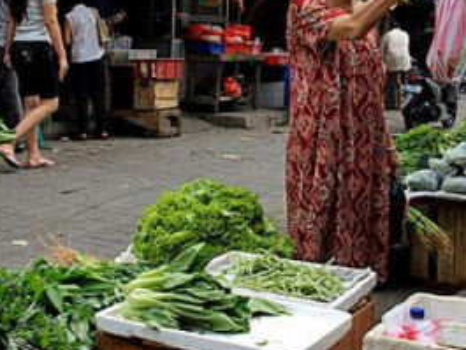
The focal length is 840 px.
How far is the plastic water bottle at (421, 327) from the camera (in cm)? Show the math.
Endpoints: (423, 307), (423, 342)
True size ≈ 9.6 cm
Apparent size = 342 - 307 = 35 px
Distance = focal length · true size / apparent size = 840 · 9.6 / 35 = 230.4 cm
